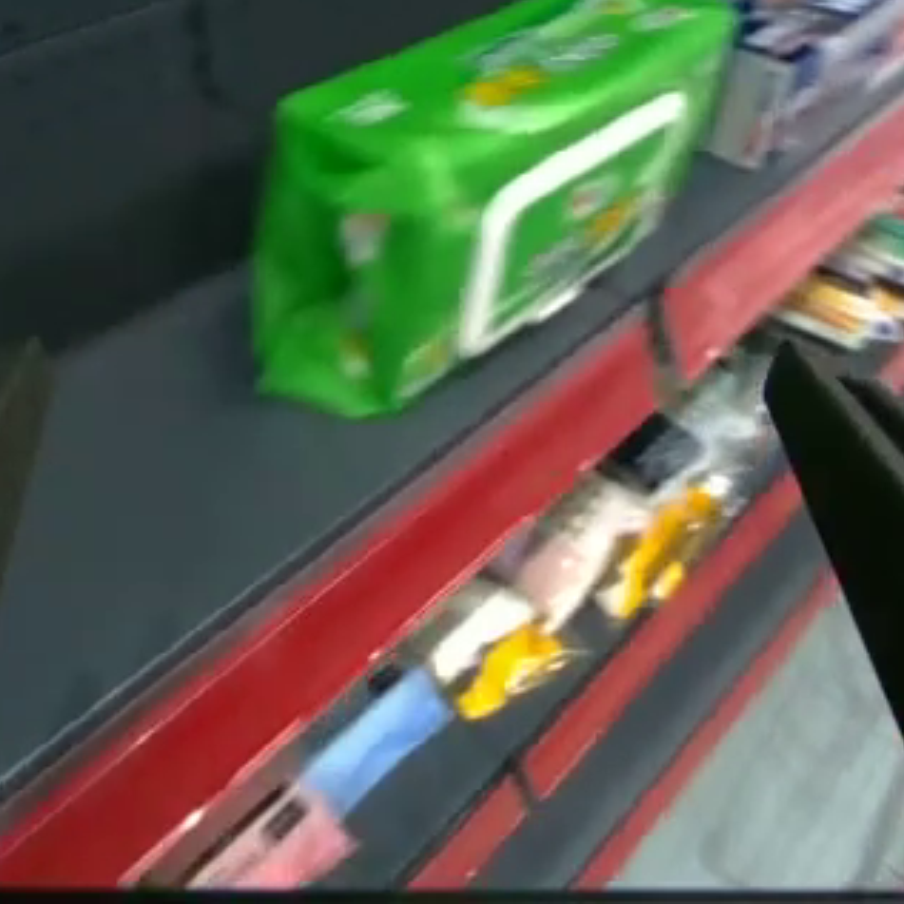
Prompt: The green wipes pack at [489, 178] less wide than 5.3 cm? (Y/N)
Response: N

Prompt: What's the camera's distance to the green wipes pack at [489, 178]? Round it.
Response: Estimated at 28 cm.

